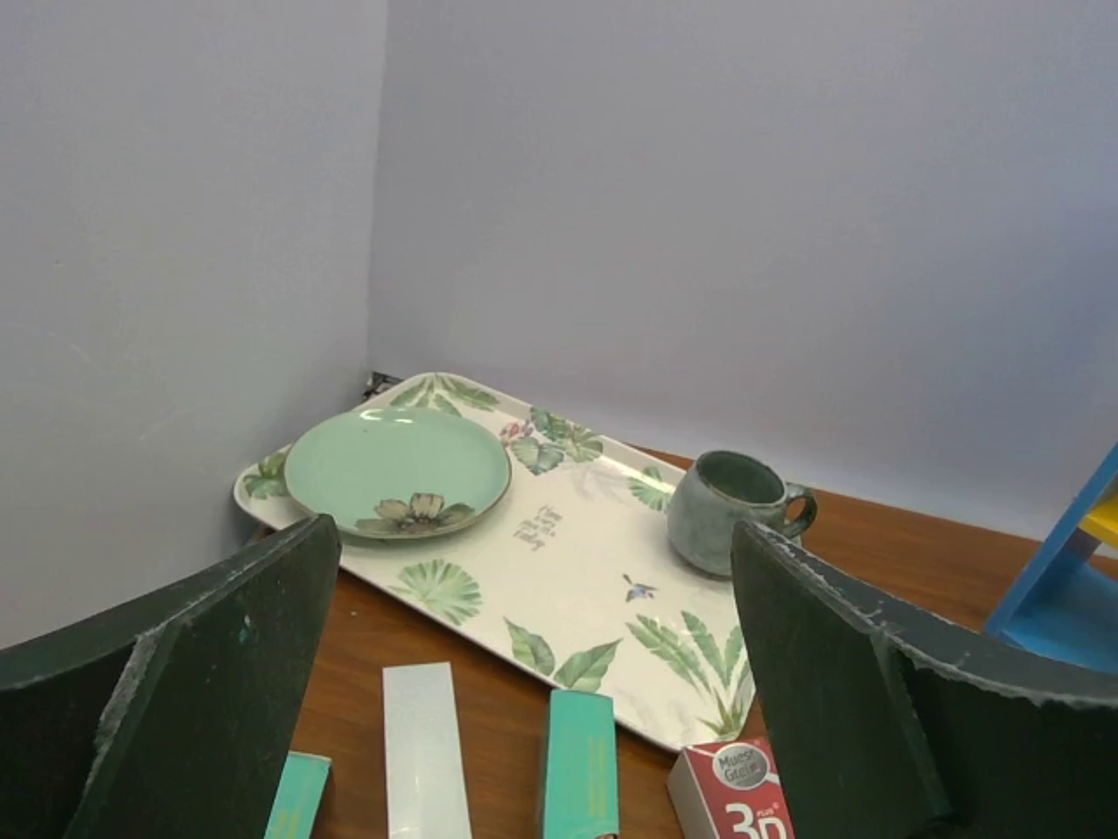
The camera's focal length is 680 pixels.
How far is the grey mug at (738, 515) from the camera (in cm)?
60.6
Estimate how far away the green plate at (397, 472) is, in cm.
58.6
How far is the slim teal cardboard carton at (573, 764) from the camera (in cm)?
37.9
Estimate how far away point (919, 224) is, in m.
0.633
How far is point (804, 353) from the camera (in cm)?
71.4
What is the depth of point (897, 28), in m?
0.565
